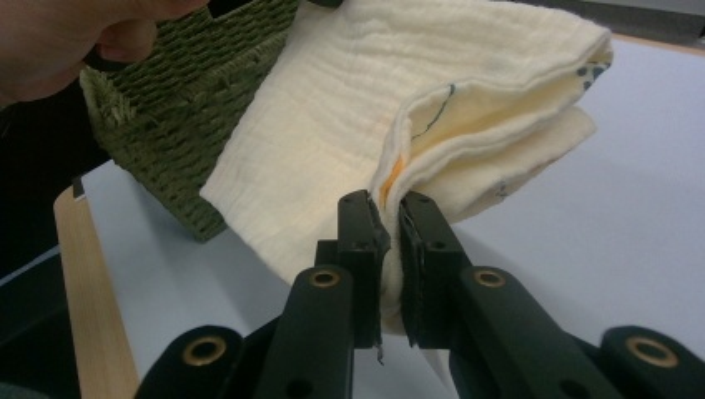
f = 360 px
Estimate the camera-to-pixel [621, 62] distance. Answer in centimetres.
33.2
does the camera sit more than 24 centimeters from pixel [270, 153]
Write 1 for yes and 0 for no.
0
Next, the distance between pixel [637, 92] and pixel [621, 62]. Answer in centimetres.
4.7
